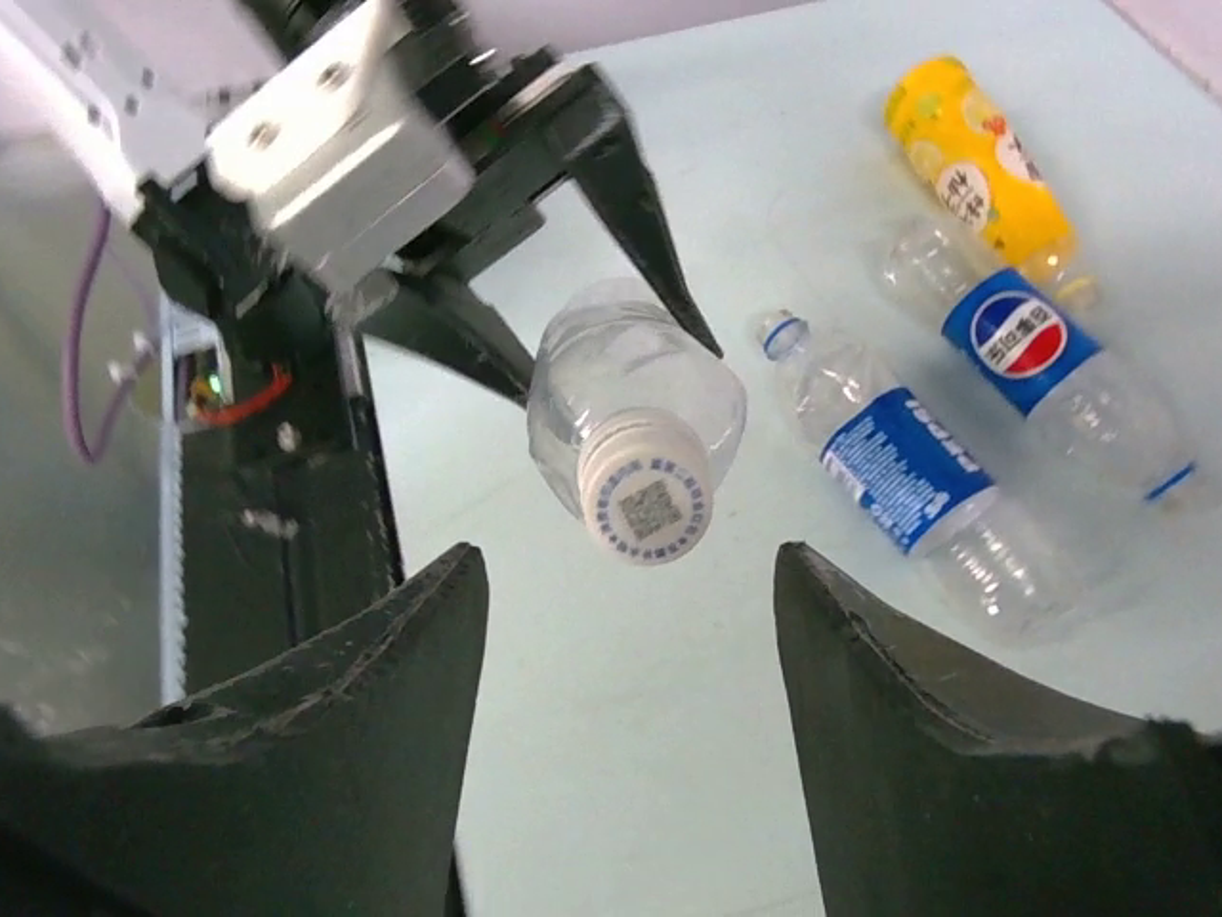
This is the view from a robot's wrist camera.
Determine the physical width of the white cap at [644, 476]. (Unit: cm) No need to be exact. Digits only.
3

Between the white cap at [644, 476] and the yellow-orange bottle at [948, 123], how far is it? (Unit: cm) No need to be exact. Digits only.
50

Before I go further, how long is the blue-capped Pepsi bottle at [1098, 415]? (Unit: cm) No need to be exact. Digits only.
24

